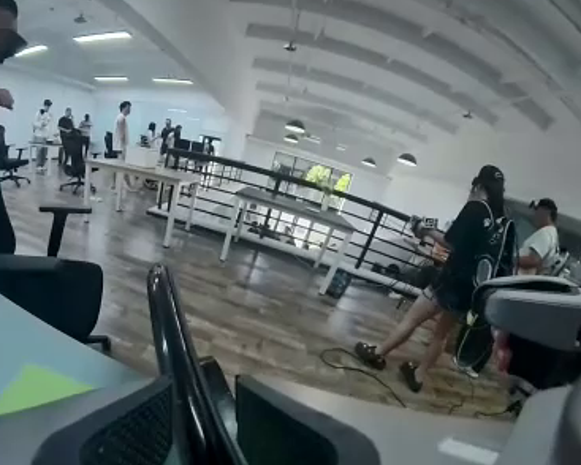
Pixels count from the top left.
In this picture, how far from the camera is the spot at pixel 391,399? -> Approx. 1.409m
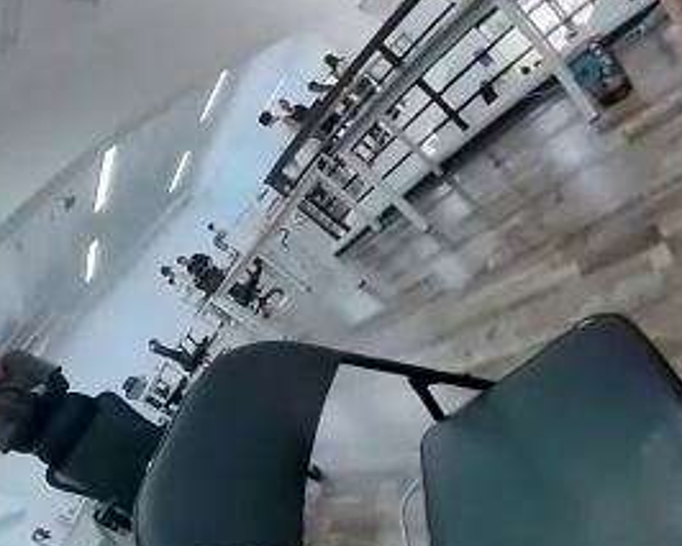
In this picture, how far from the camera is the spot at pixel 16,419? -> Approx. 1.151m
